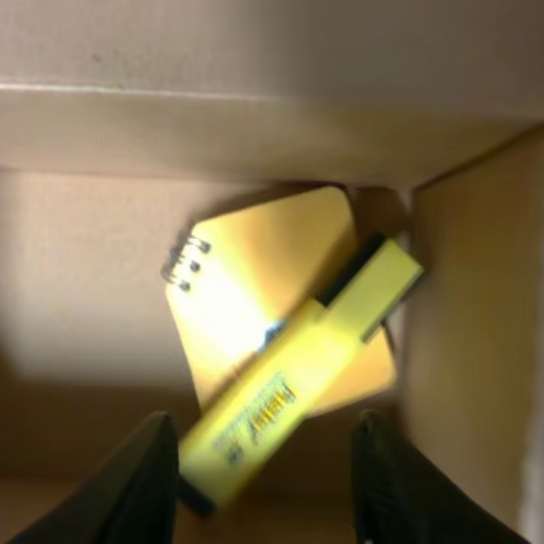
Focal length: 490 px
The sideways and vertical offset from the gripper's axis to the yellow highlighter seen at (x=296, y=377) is 12 mm to the right and 32 mm down.
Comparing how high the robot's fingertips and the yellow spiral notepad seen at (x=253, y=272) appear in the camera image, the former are lower.
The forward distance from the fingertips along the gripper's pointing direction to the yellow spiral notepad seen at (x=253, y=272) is 93 mm.
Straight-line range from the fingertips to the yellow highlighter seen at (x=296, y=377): 74 mm.
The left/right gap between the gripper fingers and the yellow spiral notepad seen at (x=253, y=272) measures 4 mm to the left.
